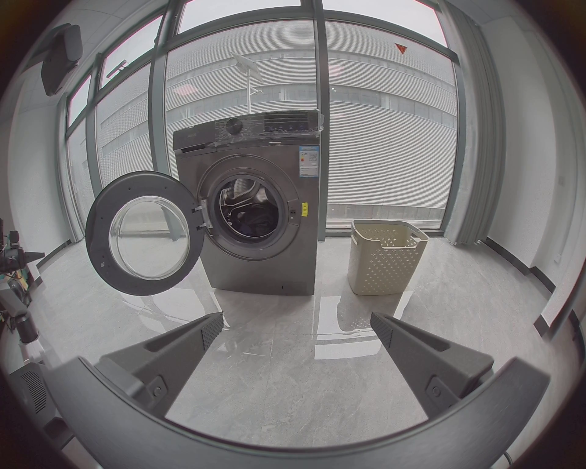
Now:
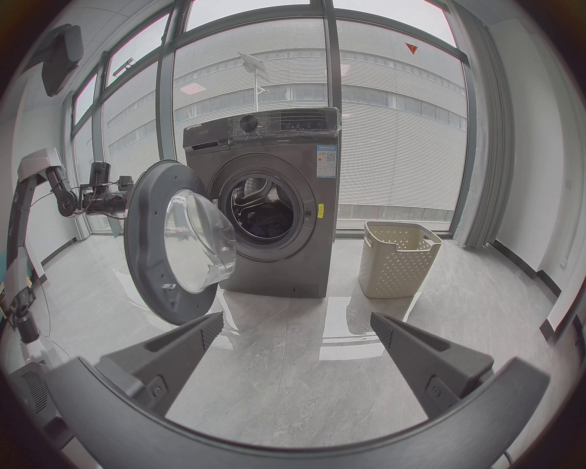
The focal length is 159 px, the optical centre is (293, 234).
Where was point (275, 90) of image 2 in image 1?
[269, 91]
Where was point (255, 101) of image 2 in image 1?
[247, 102]
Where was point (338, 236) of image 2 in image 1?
[328, 235]
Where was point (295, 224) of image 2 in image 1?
[280, 223]
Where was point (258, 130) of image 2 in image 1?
[242, 132]
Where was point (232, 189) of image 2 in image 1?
[220, 190]
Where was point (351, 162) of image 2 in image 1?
[343, 162]
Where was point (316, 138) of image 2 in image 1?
[298, 139]
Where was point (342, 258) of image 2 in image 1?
[331, 256]
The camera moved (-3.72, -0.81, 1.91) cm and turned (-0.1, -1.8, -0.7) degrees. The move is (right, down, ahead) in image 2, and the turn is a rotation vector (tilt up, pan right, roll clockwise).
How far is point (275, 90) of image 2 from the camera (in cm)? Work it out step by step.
Match in image 1: (269, 91)
Lens distortion: too large to triangulate
Depth by eye: about 95.9 cm
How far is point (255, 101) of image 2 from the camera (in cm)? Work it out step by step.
Match in image 1: (247, 102)
Lens distortion: too large to triangulate
Depth by eye: about 99.4 cm
